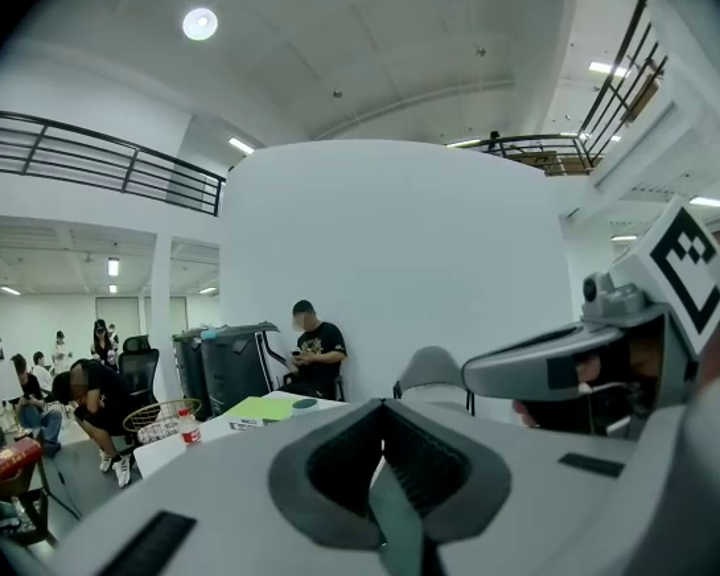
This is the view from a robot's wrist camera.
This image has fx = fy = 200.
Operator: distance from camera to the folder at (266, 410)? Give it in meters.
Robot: 0.615 m
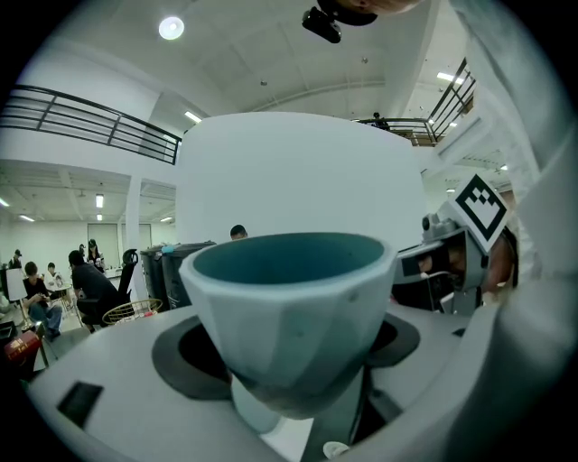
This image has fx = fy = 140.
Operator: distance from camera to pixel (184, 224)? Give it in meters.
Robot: 2.212 m
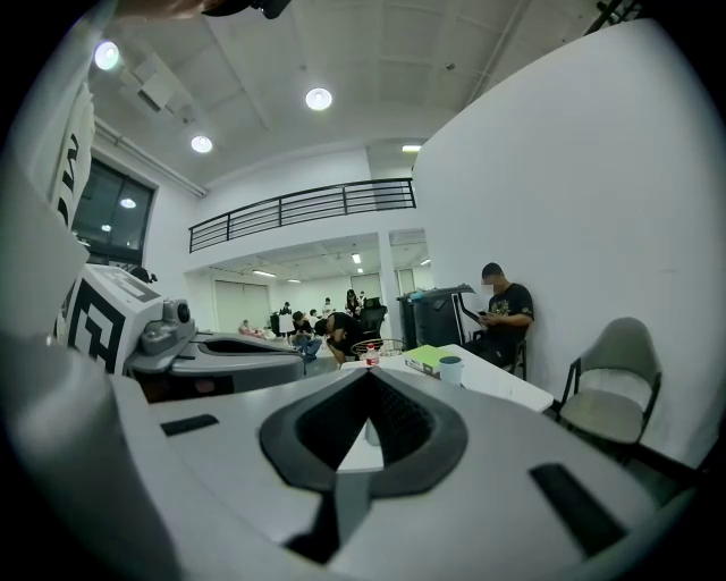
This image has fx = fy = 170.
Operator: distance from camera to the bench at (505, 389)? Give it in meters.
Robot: 0.433 m
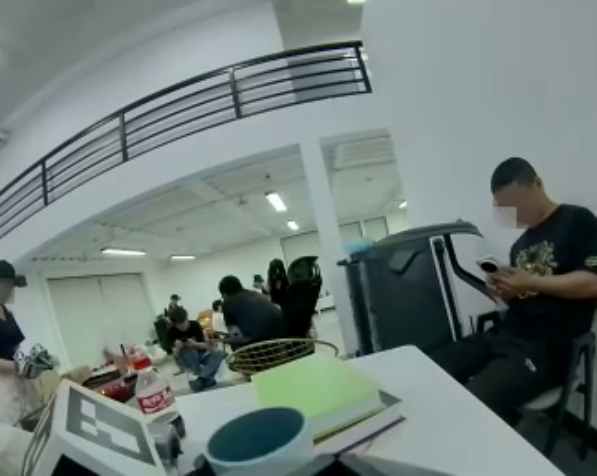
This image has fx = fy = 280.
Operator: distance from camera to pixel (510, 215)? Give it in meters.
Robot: 0.898 m
